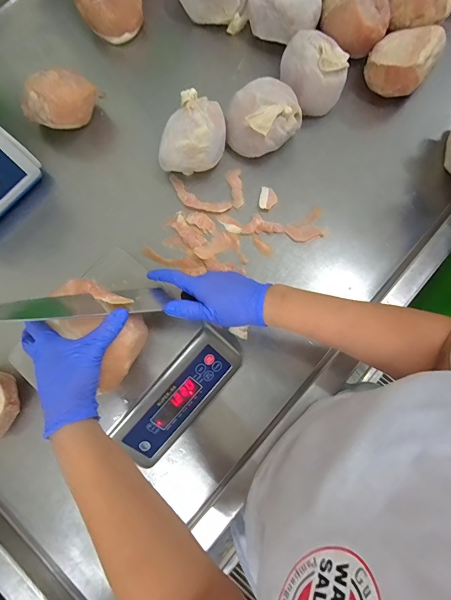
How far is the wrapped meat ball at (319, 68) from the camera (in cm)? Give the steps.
Edge pixels: (314, 29), (314, 117)
Physical span ≈ 16.8 cm
Span in pixels = 117 - 29 = 88 px
Focal length ≈ 340 px
Depth = focal length · physical span / span in pixels = 340 · 16.8 / 88 = 64.9 cm
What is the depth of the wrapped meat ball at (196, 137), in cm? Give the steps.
Edge pixels: (193, 87), (193, 174)
Physical span ≈ 15.7 cm
Span in pixels = 174 - 87 = 87 px
Depth = focal length · physical span / span in pixels = 340 · 15.7 / 87 = 61.4 cm
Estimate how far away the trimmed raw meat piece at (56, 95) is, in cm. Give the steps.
Edge pixels: (22, 99), (99, 99)
Physical span ≈ 14.4 cm
Span in pixels = 99 - 22 = 77 px
Depth = focal length · physical span / span in pixels = 340 · 14.4 / 77 = 63.6 cm
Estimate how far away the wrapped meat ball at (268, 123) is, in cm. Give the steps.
Edge pixels: (260, 77), (259, 157)
Physical span ≈ 14.8 cm
Span in pixels = √((260 - 259)² + (157 - 77)²) = 80 px
Depth = focal length · physical span / span in pixels = 340 · 14.8 / 80 = 62.9 cm
